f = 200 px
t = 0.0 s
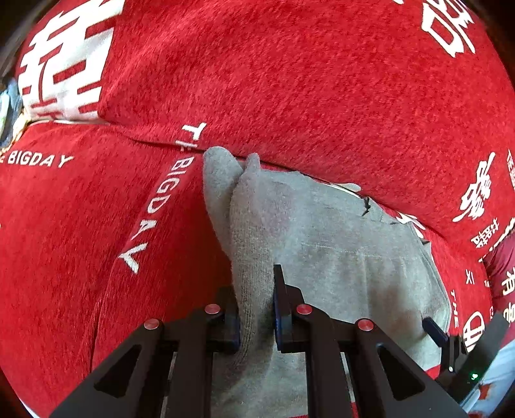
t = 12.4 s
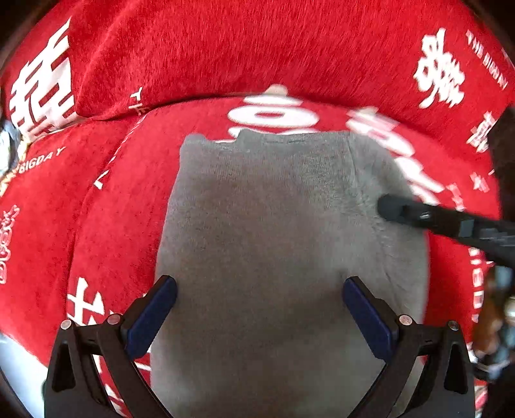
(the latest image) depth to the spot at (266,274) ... 12 centimetres.
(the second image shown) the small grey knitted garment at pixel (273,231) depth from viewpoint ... 14 centimetres.
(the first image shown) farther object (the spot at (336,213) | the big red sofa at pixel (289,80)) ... The spot at (336,213).
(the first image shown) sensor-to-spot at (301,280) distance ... 19 centimetres.
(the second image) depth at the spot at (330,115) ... 29 centimetres.
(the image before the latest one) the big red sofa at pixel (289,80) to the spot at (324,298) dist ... 23 centimetres.
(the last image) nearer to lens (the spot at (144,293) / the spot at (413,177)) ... The spot at (144,293).
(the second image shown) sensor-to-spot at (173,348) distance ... 9 centimetres.
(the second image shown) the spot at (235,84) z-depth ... 27 centimetres.
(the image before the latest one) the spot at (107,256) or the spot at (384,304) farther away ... The spot at (384,304).
